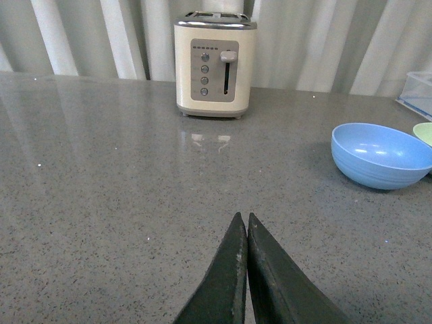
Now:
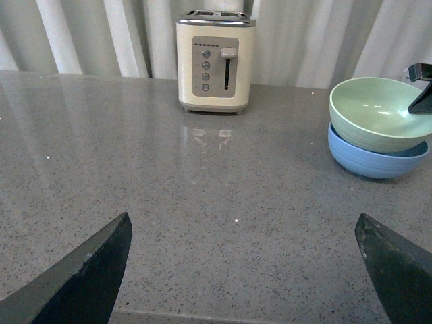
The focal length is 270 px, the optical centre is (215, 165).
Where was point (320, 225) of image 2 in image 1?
[323, 241]
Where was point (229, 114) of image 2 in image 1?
[228, 119]
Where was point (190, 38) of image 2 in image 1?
[188, 41]
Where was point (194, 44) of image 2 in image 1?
[193, 47]
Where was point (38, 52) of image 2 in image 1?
[33, 53]
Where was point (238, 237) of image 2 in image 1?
hidden
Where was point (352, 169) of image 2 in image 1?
[356, 179]
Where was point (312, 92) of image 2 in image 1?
[314, 96]
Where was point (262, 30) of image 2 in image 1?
[262, 33]
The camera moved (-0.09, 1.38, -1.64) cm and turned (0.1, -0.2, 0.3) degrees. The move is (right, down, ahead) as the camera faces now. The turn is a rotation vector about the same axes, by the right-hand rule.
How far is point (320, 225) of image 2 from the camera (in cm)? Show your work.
Same point in image 1: (323, 241)
Lens distortion: small
With the camera's turn undone = (323, 241) rotated by (-0.1, 0.2, -0.3) degrees = (325, 241)
Parallax in y = 241 - 225 = 16 px
Pixels from centre = 241 - 165 = 76 px
Depth = (focal length · move down - pixels from centre · move ahead) / parallax = (270 · 1.38 - 76 · (-1.64)) / 16 = (372.6 - (-124.64)) / 16 = 497.24 / 16 = 31.1 cm
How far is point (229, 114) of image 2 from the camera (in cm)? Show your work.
Same point in image 1: (228, 119)
Lens distortion: small
With the camera's turn undone = (228, 119) rotated by (-0.1, 0.2, -0.3) degrees = (229, 119)
Parallax in y = 119 - 114 = 5 px, too small to triangulate
Depth by eye ≈ 59.5 cm
